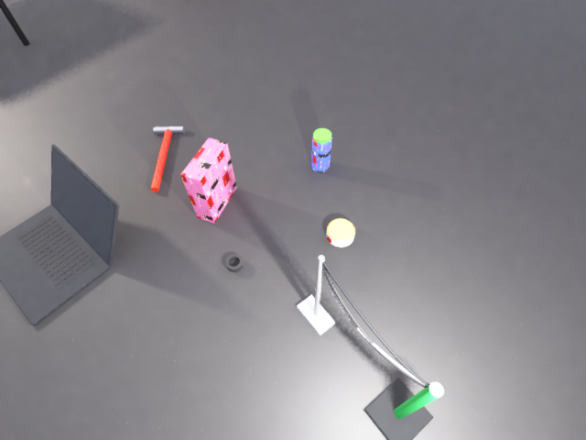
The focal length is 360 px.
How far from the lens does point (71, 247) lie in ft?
3.547

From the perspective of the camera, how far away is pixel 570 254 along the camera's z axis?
3.473 ft

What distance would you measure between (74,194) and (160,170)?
275 mm

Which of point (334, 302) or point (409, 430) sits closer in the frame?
point (409, 430)

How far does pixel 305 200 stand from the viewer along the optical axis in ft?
3.897

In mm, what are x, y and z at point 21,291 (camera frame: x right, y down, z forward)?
(-750, 196, 1003)

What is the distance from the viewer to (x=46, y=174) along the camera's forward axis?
127.0cm

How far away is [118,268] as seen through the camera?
1.053m

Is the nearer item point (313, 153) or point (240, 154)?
point (313, 153)

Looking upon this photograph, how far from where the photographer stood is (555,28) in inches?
70.16

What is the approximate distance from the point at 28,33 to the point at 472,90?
2.140m

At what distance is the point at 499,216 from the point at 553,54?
3.453ft

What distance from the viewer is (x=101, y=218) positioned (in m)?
1.004

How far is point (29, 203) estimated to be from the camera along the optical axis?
1195 millimetres

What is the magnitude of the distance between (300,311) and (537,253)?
715 mm

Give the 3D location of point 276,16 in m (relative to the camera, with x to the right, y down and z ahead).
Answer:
(-0.084, -1.063, 1.895)

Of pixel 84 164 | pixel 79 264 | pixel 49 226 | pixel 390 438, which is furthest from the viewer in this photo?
pixel 84 164
